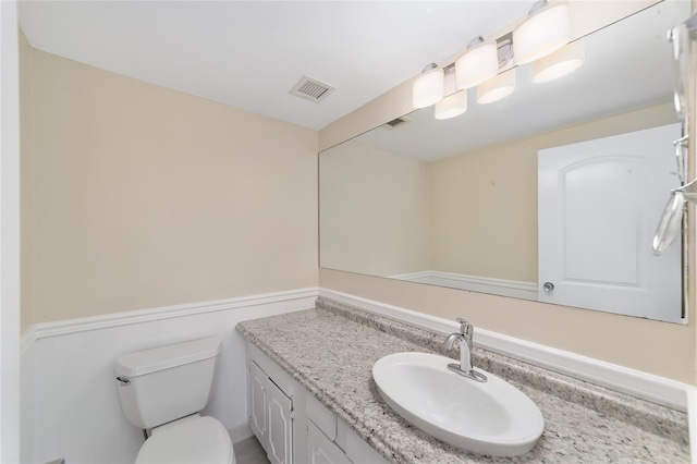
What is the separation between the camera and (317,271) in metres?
2.11

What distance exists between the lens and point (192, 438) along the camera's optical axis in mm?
1206

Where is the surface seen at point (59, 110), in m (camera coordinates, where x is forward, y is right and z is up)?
(1.22, -1.36, 0.57)

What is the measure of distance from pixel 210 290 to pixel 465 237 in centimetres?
151

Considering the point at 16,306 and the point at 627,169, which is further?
the point at 627,169

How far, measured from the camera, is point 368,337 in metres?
1.46

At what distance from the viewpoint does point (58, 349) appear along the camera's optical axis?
4.03 ft

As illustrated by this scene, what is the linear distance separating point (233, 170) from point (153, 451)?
4.81 feet

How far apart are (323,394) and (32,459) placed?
1.38 meters

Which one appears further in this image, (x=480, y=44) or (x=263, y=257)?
(x=263, y=257)

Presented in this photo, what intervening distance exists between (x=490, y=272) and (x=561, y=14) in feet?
3.15

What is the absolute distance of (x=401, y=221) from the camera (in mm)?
1632

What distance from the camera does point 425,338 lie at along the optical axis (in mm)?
1293

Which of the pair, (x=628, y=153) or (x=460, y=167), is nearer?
(x=628, y=153)

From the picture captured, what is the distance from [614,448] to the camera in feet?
2.26

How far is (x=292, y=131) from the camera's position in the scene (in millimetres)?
1968

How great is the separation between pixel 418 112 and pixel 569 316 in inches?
45.2

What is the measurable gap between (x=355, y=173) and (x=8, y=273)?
5.50ft

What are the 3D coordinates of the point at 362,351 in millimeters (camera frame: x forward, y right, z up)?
(1280, 67, -584)

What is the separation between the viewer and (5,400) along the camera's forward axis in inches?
15.8

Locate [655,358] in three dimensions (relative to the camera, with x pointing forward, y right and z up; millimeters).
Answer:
(768, 901, -373)

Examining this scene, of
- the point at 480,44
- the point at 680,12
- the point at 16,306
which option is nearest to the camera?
the point at 16,306

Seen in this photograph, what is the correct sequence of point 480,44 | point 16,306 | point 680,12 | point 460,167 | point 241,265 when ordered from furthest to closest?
1. point 241,265
2. point 460,167
3. point 480,44
4. point 680,12
5. point 16,306
